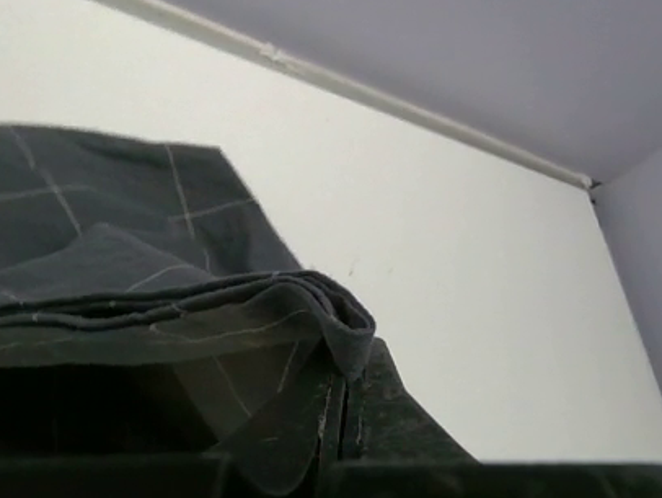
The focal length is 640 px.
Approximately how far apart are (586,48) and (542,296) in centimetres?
26.4

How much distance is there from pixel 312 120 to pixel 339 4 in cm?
10.4

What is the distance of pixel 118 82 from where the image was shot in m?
0.465

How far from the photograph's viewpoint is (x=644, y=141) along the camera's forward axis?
825 mm

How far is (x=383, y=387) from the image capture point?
0.108 metres

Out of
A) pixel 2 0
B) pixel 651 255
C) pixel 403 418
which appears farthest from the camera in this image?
pixel 651 255

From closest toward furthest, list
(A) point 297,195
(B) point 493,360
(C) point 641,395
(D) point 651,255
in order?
(A) point 297,195
(B) point 493,360
(C) point 641,395
(D) point 651,255

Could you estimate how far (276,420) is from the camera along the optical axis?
9.5 cm

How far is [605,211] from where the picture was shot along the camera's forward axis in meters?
0.897

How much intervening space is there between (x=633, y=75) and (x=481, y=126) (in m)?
0.177

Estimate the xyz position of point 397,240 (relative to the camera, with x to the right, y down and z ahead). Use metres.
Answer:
(0.059, -0.007, 0.562)

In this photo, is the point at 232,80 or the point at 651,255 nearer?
the point at 232,80

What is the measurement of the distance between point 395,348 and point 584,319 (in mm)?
308

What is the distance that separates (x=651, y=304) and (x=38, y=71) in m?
0.753

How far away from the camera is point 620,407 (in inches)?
25.94

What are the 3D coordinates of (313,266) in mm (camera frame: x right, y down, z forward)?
(-12, 14, 487)

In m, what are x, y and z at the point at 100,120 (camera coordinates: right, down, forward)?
(-0.153, -0.085, 0.441)

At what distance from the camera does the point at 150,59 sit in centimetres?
49.2

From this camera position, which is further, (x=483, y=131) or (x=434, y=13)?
(x=483, y=131)

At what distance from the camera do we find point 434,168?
0.653 meters

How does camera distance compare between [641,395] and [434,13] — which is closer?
[434,13]

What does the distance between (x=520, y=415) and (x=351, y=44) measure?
37.8 cm

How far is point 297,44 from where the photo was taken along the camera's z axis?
0.607 meters
